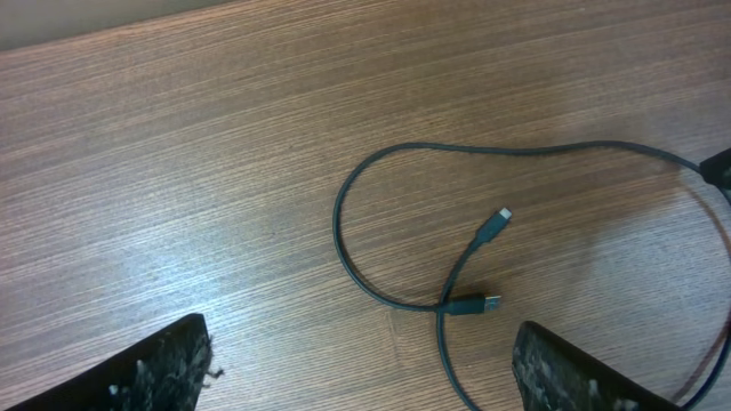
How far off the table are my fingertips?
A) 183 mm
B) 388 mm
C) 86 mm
A) 183 mm
